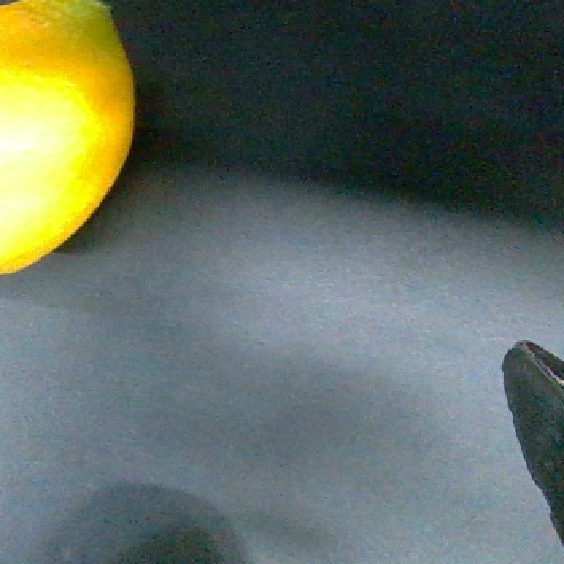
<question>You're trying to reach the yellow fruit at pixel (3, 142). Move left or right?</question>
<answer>Left</answer>
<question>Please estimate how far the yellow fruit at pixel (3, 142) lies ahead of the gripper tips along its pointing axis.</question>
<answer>About 2.5 in</answer>
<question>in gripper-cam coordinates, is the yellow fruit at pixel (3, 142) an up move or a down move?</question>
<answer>Up</answer>
